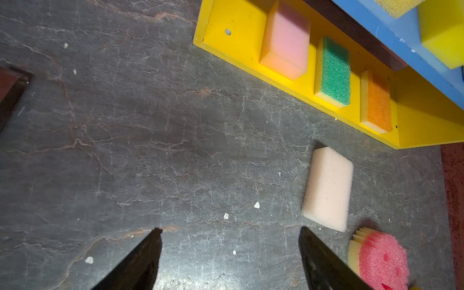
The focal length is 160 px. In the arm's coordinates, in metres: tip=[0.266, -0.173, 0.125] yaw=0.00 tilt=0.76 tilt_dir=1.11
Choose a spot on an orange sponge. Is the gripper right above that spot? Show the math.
Orange sponge: at (376, 110)
Going straight down, the gripper lands at: (191, 207)
Error right in the picture ≈ 0.368 m
Error up in the picture ≈ 0.161 m
Picture right, in the arm's axes = (cos(yaw), sin(yaw)) = (cos(0.00), sin(0.00)) = (1.000, 0.000)
Picture up, in the arm's axes = (-sin(yaw), cos(yaw)) = (0.000, 1.000)
Move = error right × picture right + error up × picture up = 0.368 × (1.000, 0.000) + 0.161 × (0.000, 1.000) = (0.368, 0.161) m
Goal = tip + move = (0.266, -0.173) + (0.368, 0.161) = (0.634, -0.012) m
Distance to move = √(0.368² + 0.161²) = 0.402 m
Lined up (within 0.02 m)? 0.402 ≥ 0.02, so no
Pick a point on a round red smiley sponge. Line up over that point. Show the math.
Round red smiley sponge: at (377, 260)
Going straight down, the gripper lands at: (191, 207)
Error right in the picture ≈ 0.288 m
Error up in the picture ≈ -0.088 m
Picture right, in the arm's axes = (cos(yaw), sin(yaw)) = (cos(0.00), sin(0.00)) = (1.000, 0.000)
Picture up, in the arm's axes = (-sin(yaw), cos(yaw)) = (0.000, 1.000)
Move = error right × picture right + error up × picture up = 0.288 × (1.000, 0.000) + (-0.088) × (0.000, 1.000) = (0.288, -0.088) m
Goal = tip + move = (0.266, -0.173) + (0.288, -0.088) = (0.554, -0.261) m
Distance to move = √(0.288² + (-0.088)²) = 0.301 m
Lined up to begin with (within 0.02 m)? 0.301 ≥ 0.02, so no
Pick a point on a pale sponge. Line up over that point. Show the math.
Pale sponge: at (326, 199)
Going straight down, the gripper lands at: (191, 207)
Error right in the picture ≈ 0.200 m
Error up in the picture ≈ 0.001 m
Picture right, in the arm's axes = (cos(yaw), sin(yaw)) = (cos(0.00), sin(0.00)) = (1.000, 0.000)
Picture up, in the arm's axes = (-sin(yaw), cos(yaw)) = (0.000, 1.000)
Move = error right × picture right + error up × picture up = 0.200 × (1.000, 0.000) + 0.001 × (0.000, 1.000) = (0.200, 0.001) m
Goal = tip + move = (0.266, -0.173) + (0.200, 0.001) = (0.466, -0.172) m
Distance to move = √(0.200² + 0.001²) = 0.200 m
Lined up to begin with (within 0.02 m)? 0.200 ≥ 0.02, so no
